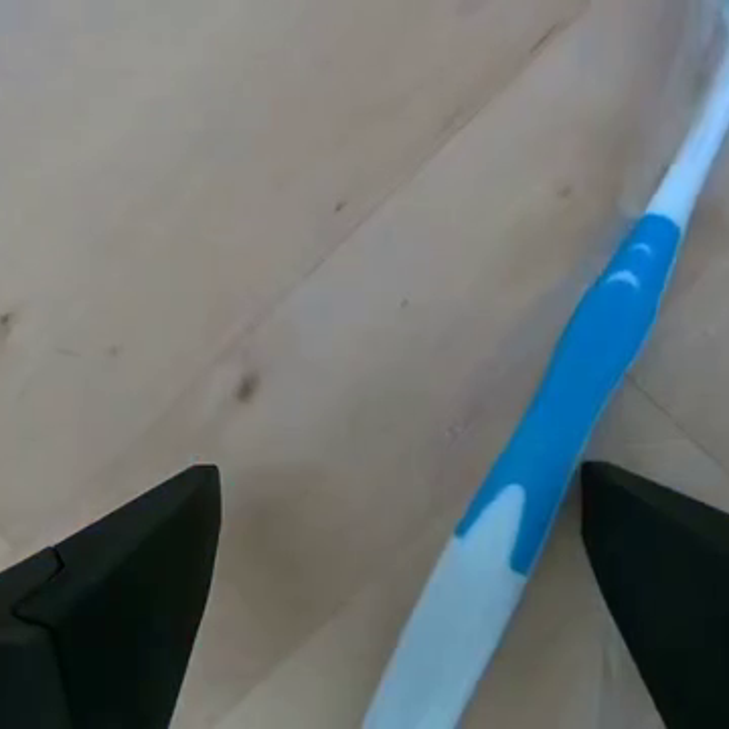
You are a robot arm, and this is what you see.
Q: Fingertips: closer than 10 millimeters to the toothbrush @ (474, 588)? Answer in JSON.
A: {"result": false}
